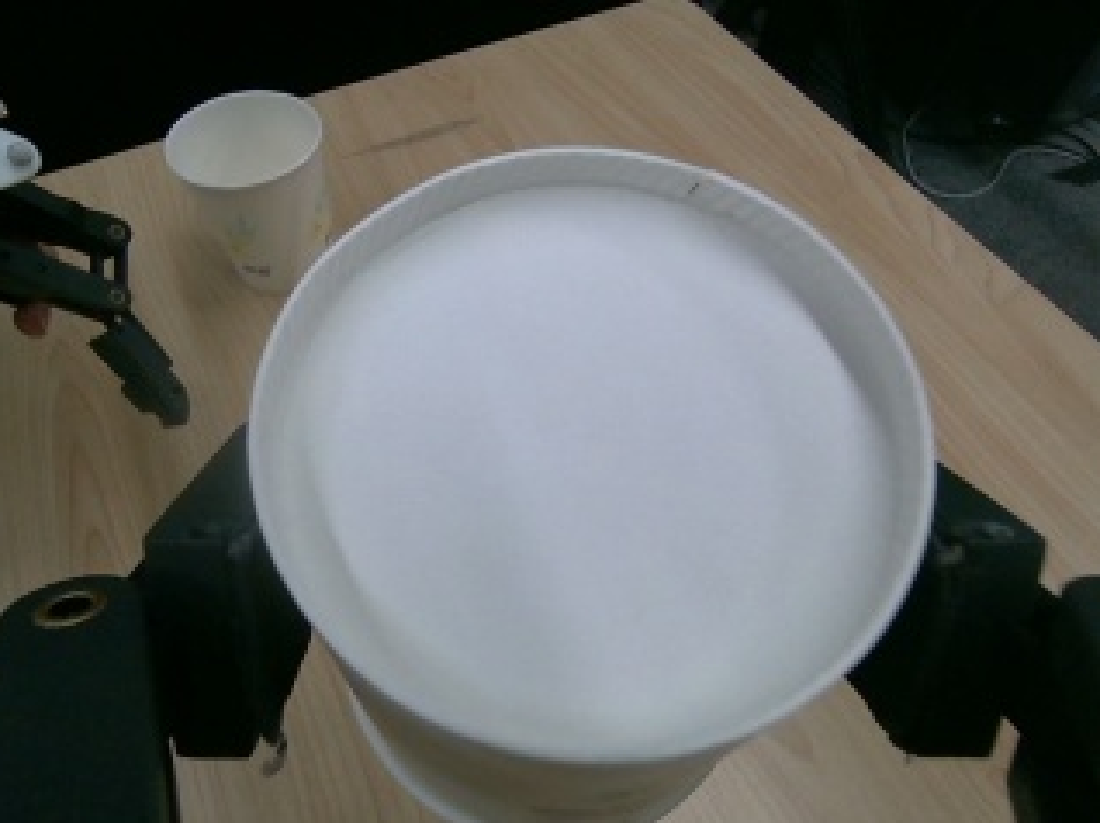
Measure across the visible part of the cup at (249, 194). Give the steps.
Physical size ≈ 6.6 cm
Opposite edges: (203, 220), (321, 155)
Size in pixels = √((321 - 203)² + (220 - 155)²) = 135 px
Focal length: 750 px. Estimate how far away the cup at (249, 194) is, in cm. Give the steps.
Distance = focal length × physical size / size in pixels = 750 × 6.6 / 135 = 36.7 cm
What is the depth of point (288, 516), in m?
0.07
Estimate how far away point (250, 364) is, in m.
0.38
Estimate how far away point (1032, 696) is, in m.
0.07
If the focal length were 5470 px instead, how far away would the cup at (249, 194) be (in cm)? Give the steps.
Distance = focal length × physical size / size in pixels = 5470 × 6.6 / 135 = 267.4 cm
